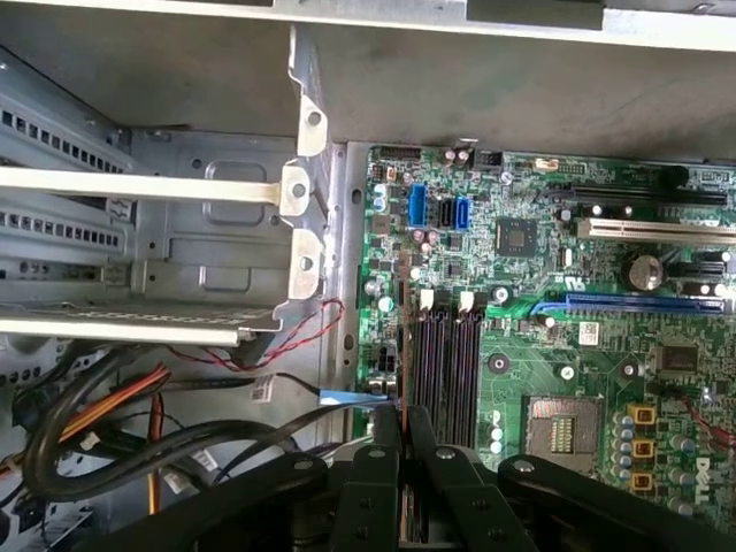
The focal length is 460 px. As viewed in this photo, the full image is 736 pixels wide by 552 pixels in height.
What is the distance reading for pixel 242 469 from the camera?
0.26 metres

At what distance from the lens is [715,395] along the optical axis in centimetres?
26.1

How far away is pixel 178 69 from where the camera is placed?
179 millimetres

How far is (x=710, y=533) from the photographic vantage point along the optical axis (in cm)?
8.0

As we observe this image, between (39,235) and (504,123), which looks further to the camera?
(504,123)

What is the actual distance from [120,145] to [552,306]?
0.26m

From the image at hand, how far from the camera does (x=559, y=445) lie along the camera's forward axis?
0.26 m

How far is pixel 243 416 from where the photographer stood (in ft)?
0.87

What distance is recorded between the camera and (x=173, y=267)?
0.27 metres

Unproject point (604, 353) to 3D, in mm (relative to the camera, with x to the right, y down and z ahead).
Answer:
(136, 42, 260)

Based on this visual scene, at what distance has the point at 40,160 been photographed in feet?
0.60

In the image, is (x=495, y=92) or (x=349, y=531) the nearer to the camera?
(x=349, y=531)

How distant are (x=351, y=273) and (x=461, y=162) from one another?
8.8 cm

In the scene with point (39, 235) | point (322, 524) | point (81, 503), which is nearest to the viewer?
point (322, 524)

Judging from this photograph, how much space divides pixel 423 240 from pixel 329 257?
0.184 ft

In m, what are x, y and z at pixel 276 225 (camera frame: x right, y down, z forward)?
(-0.055, -0.033, 0.270)

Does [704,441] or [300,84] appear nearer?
[300,84]

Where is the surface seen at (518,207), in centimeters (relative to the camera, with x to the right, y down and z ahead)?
(8.5, -4.2, 25.8)

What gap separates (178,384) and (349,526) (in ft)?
0.68

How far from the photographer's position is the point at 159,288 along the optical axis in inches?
10.44

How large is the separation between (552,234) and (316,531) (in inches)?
8.37

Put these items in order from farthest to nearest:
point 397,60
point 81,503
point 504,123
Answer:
point 81,503
point 504,123
point 397,60

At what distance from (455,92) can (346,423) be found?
184mm
